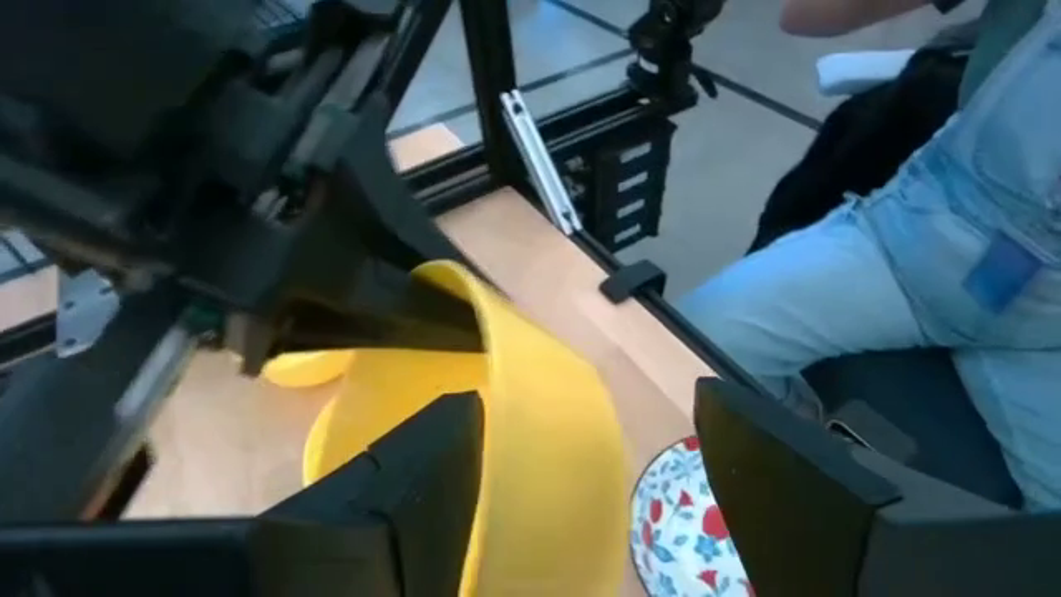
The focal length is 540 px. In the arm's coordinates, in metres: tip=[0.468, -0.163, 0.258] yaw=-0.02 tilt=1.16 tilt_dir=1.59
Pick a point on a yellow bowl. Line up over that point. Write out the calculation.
Yellow bowl: at (496, 413)
Spot straight below the gripper: (586, 452)
Gap right in the image ≈ -0.018 m
Gap up in the image ≈ -0.001 m
Image right, in the arm's axes = (cos(yaw), sin(yaw)) = (cos(-0.02), sin(-0.02)) = (1.000, -0.020)
Image up, in the arm's axes = (-sin(yaw), cos(yaw)) = (0.020, 1.000)
Move = gap right * image right + gap up * image up = -0.018 * (1.000, -0.020) + (-0.001) * (0.020, 1.000) = (-0.018, -0.001) m
Target = tip + move = (0.468, -0.163) + (-0.018, -0.001) = (0.450, -0.164) m
Distance to move = sqrt((-0.018)^2 + (-0.001)^2) = 0.018 m
Already lined up (within 0.02 m)? 0.018 < 0.02, so yes
